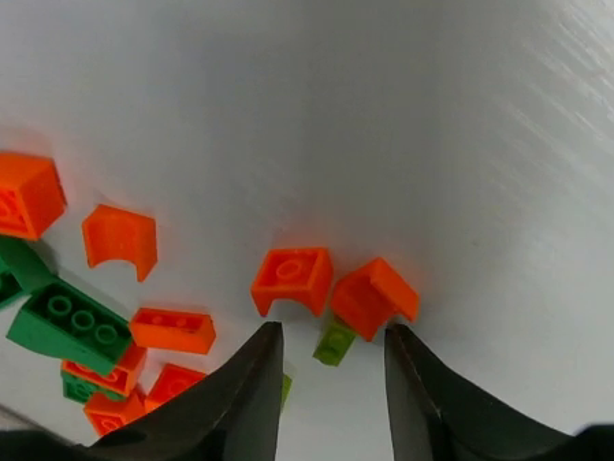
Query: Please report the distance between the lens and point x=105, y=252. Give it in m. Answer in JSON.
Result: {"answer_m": 0.147}
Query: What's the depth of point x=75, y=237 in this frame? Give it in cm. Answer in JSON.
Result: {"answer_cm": 15.5}
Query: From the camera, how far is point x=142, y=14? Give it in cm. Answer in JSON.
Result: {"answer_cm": 11.1}
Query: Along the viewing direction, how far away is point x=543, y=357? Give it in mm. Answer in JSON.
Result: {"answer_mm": 136}
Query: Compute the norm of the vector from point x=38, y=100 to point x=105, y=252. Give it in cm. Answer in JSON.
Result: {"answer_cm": 4.1}
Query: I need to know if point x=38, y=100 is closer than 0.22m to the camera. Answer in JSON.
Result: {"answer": true}
